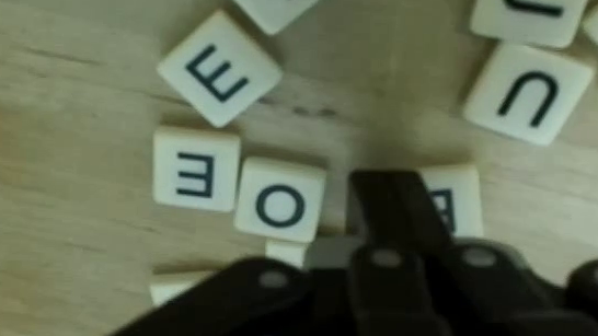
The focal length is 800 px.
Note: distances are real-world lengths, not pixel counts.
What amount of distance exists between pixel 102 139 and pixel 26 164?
20mm

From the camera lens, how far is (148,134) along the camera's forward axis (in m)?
0.173

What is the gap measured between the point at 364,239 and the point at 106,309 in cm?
8.7

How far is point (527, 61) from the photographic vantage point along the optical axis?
0.155 meters

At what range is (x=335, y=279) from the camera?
132 mm

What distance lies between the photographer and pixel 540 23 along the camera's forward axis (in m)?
0.151

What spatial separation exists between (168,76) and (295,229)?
0.045m

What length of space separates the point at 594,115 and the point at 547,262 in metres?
0.038

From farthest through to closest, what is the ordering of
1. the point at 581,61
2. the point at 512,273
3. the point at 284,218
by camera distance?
the point at 284,218 → the point at 581,61 → the point at 512,273

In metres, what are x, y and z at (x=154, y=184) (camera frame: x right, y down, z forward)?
(-0.033, 0.004, 0.180)

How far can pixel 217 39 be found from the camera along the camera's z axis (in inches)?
6.14

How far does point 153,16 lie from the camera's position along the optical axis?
0.520 ft

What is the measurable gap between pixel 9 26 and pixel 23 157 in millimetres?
32

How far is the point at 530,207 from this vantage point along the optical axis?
178 mm

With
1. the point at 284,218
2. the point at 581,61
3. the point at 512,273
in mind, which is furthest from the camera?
the point at 284,218

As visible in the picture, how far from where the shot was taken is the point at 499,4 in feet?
0.490

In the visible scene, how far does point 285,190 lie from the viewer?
0.174 metres

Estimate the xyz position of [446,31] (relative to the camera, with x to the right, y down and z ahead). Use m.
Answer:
(0.028, -0.027, 0.157)

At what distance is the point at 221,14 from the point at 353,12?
0.025 meters

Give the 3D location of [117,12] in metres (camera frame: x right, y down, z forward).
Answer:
(-0.037, -0.031, 0.158)

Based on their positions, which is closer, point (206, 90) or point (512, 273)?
point (512, 273)

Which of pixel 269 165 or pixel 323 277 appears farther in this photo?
pixel 269 165
